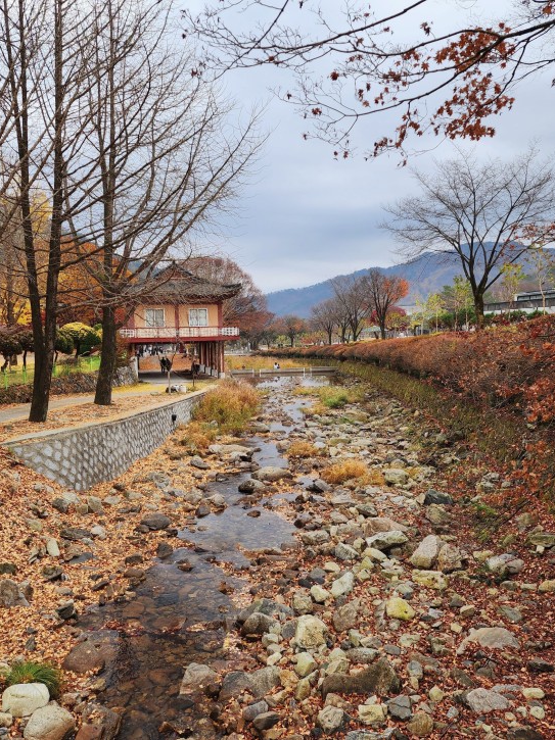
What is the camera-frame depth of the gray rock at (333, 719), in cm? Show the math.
Edges: (316, 719), (346, 719)
True size across the line of sight ≈ 27.0 cm
Apparent size = 346 - 316 = 30 px
Focal length ≈ 480 px
Depth = focal length × true size / apparent size = 480 × 27.0 / 30 = 432.0 cm
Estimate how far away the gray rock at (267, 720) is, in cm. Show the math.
Edges: (252, 725), (279, 716)
True size across the line of sight ≈ 25.3 cm
Apparent size = √((279 - 252)² + (725 - 716)²) = 28 px
Depth = focal length × true size / apparent size = 480 × 25.3 / 28 = 433.7 cm
